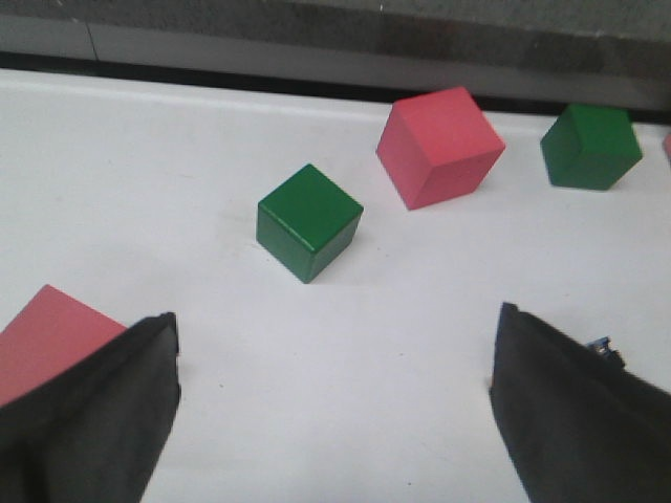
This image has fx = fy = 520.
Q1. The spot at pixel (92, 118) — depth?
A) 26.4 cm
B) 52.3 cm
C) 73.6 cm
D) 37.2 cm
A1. D)

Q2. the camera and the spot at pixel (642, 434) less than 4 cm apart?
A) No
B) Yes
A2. A)

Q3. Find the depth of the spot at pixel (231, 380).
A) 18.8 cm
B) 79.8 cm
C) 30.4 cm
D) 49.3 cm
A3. C)

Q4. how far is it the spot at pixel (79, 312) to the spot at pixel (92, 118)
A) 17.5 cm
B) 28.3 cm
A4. A)

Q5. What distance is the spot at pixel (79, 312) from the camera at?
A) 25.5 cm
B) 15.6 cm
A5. A)

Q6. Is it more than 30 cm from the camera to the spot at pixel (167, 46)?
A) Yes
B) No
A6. A)

